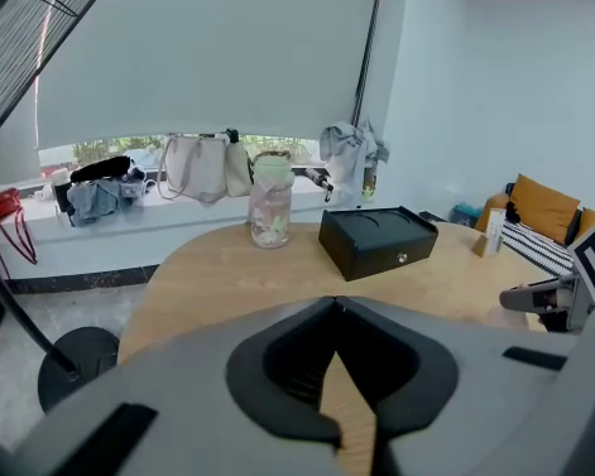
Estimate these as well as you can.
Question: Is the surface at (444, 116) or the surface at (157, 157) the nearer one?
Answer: The surface at (157, 157) is nearer.

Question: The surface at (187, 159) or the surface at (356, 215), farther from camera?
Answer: The surface at (187, 159) is deeper.

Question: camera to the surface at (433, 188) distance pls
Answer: It's roughly 1503 millimetres from the lens.

